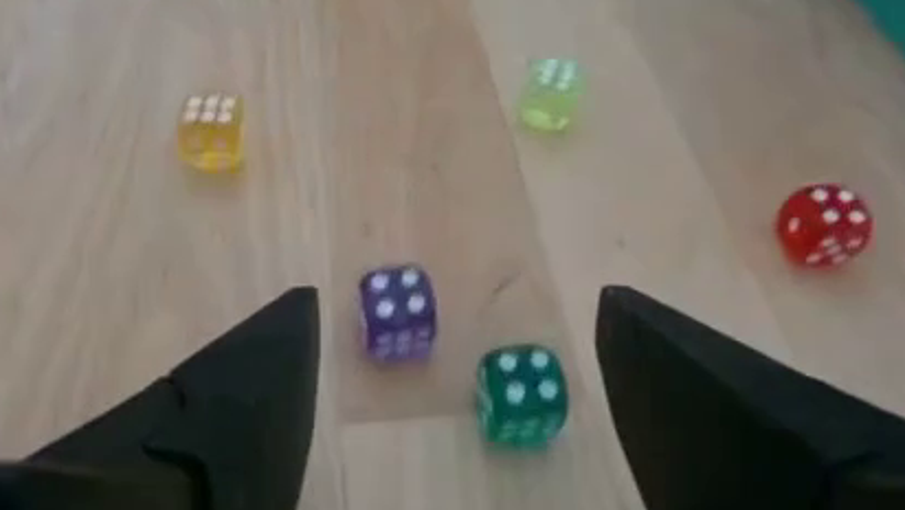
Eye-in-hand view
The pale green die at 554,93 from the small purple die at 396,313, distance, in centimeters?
8.1 centimeters

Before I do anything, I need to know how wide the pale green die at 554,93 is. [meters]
0.015 meters

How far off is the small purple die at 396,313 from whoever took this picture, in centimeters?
13.9 centimeters

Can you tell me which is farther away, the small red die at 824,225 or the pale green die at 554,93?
the pale green die

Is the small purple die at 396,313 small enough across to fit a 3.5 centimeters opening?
yep

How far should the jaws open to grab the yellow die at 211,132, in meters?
0.015 meters

